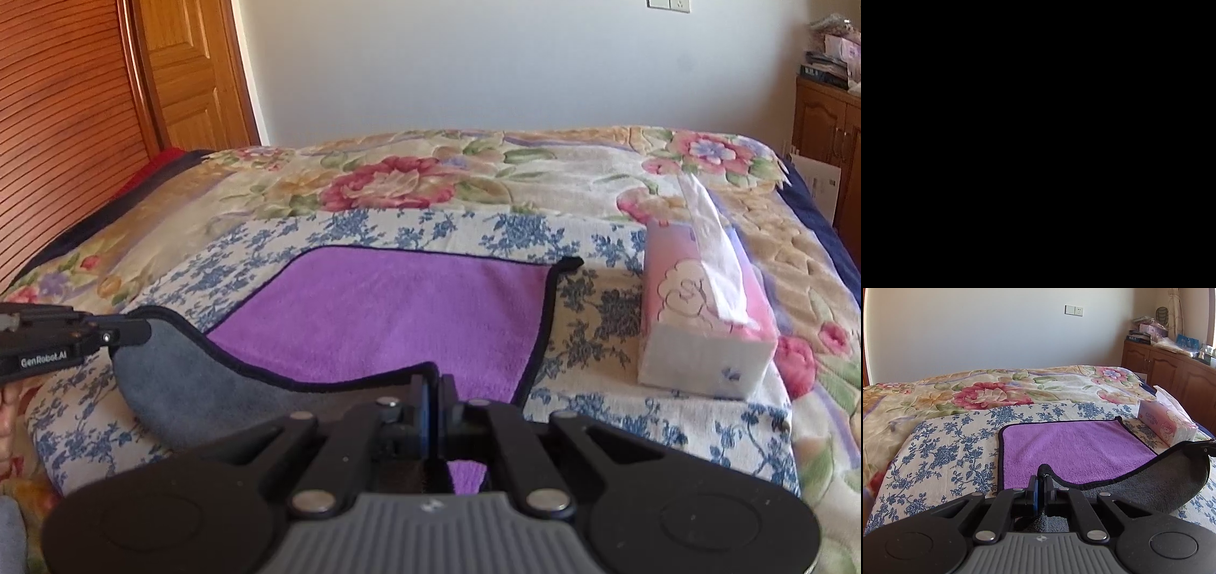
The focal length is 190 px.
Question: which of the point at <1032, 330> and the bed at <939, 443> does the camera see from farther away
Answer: point at <1032, 330>

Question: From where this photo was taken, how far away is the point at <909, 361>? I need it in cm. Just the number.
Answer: 127.3

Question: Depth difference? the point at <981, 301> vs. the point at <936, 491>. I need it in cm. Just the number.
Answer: 97.4

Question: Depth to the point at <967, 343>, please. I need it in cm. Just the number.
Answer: 135.4

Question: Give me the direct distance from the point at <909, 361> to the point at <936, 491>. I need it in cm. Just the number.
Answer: 159.7

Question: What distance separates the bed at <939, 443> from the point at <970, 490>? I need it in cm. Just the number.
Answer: 14.7

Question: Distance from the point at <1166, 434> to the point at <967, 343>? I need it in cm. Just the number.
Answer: 151.7

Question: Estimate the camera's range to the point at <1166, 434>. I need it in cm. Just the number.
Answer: 36.0

